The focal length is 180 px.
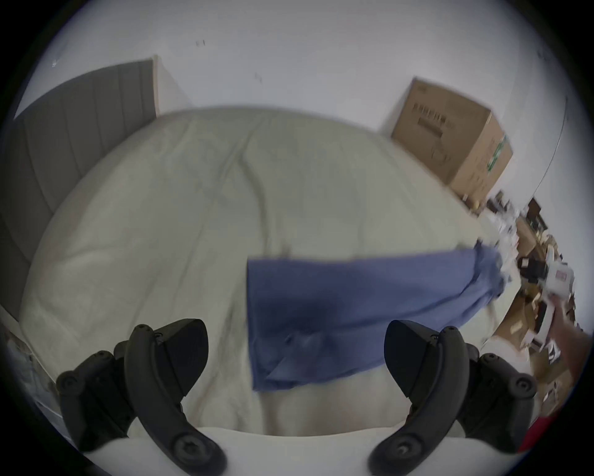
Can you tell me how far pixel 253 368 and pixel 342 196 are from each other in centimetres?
31.9

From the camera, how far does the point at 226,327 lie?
15.5 cm

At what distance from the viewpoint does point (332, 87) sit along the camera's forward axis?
2.446ft

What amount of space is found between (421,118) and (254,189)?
1108 millimetres

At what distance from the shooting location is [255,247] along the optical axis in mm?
222

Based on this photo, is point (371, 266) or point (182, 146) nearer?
point (371, 266)

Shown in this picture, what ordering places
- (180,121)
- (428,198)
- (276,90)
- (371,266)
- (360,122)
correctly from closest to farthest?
1. (371,266)
2. (428,198)
3. (180,121)
4. (276,90)
5. (360,122)

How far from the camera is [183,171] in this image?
0.294 m

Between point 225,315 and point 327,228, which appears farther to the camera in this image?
point 327,228

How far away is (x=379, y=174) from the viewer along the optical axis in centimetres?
45.8

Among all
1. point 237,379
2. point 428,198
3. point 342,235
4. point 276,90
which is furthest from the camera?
point 276,90

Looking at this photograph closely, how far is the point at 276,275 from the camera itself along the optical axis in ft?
0.662

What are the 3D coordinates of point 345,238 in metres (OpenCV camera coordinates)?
(0.075, 0.000, 0.266)

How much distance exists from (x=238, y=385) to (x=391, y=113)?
1417mm

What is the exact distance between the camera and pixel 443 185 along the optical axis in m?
0.659

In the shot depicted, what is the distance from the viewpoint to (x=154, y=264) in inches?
6.74

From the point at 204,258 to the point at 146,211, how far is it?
0.489 ft

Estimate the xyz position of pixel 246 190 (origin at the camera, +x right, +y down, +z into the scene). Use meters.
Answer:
(-0.087, -0.083, 0.288)

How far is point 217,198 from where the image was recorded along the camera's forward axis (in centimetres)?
26.3

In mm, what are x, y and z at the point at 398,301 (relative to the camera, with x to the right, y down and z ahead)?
(143, 88, 211)

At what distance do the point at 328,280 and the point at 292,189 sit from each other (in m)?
0.183

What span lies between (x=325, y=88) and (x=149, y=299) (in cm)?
114.4

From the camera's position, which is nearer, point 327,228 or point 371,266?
point 371,266
